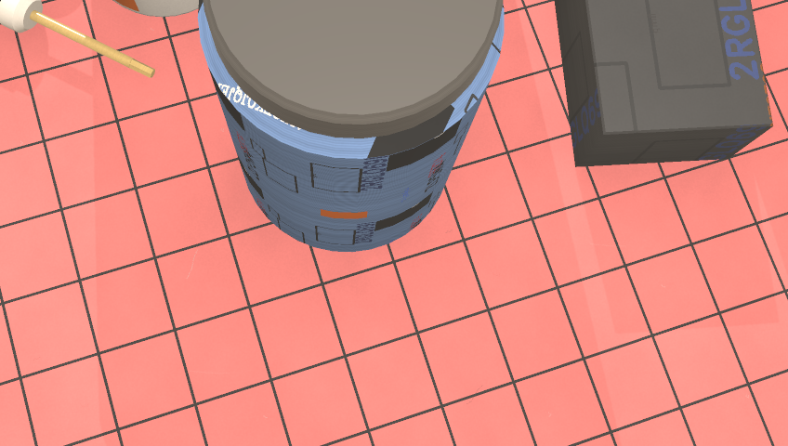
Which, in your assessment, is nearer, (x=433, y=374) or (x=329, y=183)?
(x=329, y=183)

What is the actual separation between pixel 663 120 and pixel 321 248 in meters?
0.146

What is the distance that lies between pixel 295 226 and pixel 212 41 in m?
0.109

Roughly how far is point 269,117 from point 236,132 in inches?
1.49

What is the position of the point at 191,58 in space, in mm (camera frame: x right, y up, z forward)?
(-88, 72, 398)

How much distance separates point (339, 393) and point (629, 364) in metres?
0.120

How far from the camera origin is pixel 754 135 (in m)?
0.371

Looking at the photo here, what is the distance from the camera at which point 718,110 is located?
1.182 feet

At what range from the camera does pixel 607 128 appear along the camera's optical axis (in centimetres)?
35.5

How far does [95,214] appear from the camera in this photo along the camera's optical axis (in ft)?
1.244

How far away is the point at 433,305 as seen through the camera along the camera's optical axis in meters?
0.379

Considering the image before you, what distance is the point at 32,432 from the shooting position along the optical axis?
0.357 m

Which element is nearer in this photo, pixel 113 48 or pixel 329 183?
pixel 329 183

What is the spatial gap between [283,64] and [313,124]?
0.017 meters

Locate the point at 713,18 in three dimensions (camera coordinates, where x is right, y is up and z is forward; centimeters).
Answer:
(12.9, 8.3, 37.0)

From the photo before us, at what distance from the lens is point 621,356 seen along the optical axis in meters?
0.379

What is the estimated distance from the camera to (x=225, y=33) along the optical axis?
238 millimetres

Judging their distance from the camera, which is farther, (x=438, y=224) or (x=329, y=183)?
(x=438, y=224)

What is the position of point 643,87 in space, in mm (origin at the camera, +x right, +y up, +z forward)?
(98, 53, 361)

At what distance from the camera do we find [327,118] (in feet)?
0.775

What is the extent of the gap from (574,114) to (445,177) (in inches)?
3.44
